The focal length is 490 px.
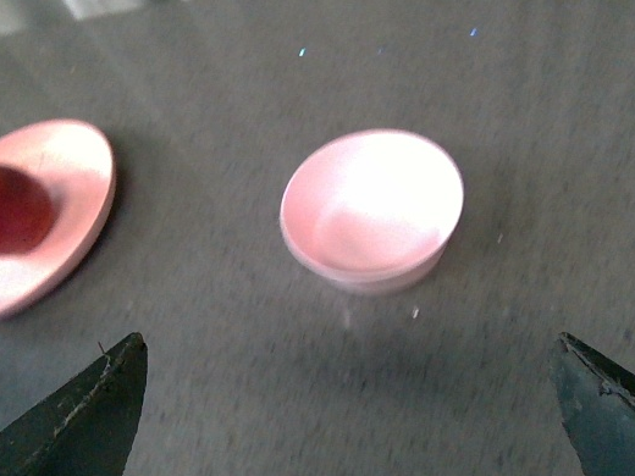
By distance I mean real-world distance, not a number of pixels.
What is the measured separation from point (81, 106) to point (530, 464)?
558 millimetres

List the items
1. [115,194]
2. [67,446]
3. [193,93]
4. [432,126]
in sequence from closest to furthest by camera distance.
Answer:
[67,446], [432,126], [115,194], [193,93]

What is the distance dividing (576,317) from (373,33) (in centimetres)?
35.3

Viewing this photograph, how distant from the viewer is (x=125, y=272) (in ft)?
1.28

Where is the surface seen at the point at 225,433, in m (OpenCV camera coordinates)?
(-0.057, 0.122, 0.299)

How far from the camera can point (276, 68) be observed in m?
0.51

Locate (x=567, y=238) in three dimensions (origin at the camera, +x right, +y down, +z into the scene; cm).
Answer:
(16.4, 0.0, 32.1)

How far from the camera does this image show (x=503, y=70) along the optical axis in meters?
0.43

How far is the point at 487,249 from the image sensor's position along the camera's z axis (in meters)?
0.33

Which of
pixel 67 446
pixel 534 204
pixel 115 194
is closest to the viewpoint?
pixel 67 446

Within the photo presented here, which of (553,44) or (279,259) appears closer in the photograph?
(279,259)

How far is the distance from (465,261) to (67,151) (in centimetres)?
40.3

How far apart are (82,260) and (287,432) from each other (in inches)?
9.35

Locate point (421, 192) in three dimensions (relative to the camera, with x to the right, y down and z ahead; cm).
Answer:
(7.5, -3.3, 35.2)

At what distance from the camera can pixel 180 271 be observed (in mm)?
379

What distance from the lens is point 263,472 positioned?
28.1cm

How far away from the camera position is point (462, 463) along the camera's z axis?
10.27 inches

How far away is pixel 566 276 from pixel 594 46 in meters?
0.23

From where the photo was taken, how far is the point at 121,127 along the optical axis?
511 millimetres

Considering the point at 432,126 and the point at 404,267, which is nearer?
the point at 404,267

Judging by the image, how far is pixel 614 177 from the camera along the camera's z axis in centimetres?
34.0

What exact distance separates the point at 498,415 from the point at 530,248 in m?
0.11
